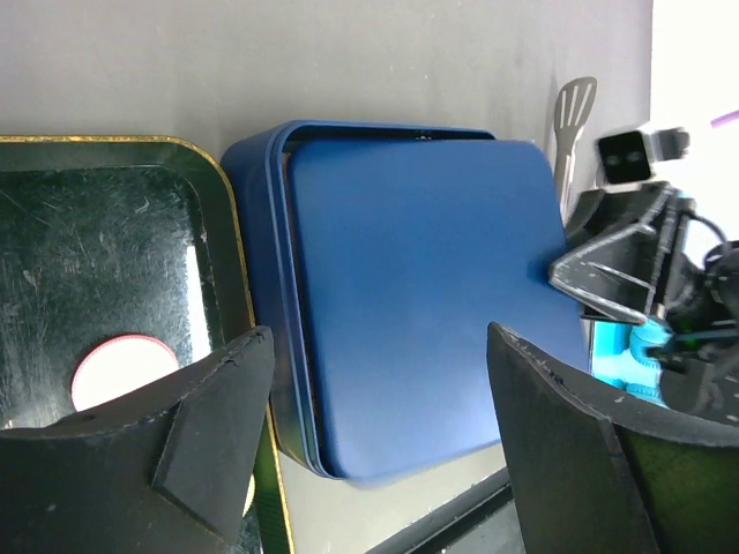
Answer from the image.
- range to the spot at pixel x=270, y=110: 0.260m
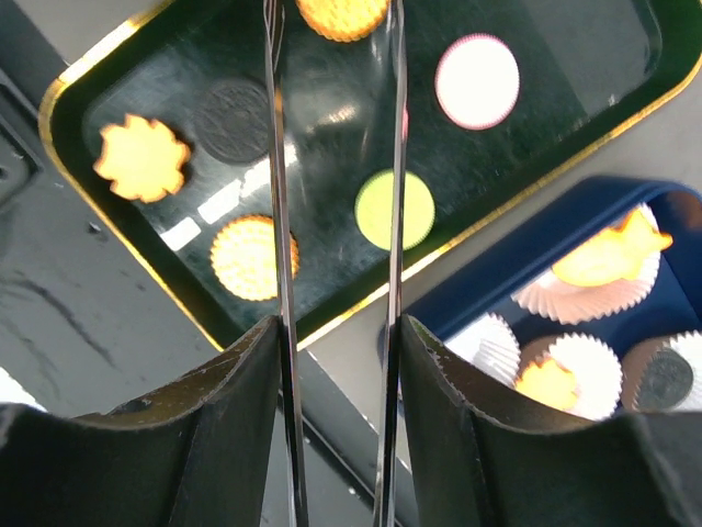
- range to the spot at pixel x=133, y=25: 0.200m
